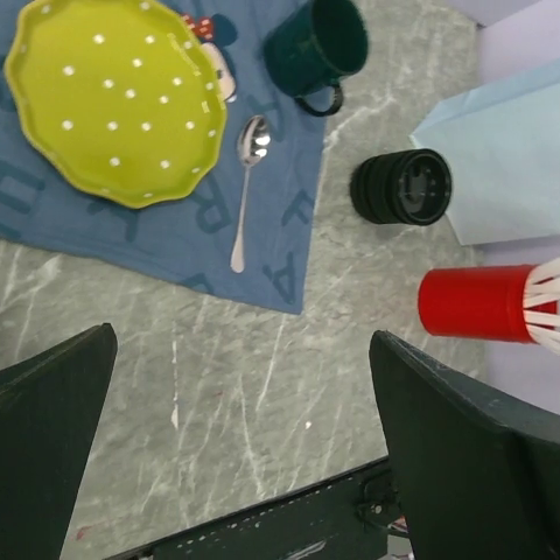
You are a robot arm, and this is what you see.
If the robot shifts sideways to the camera's left, does it go away from or toward the cup at (404, 187)? -> away from
If you kept only the pixel columns with index above width / 2, would the light blue paper bag at (536, 145) still be visible? -> yes
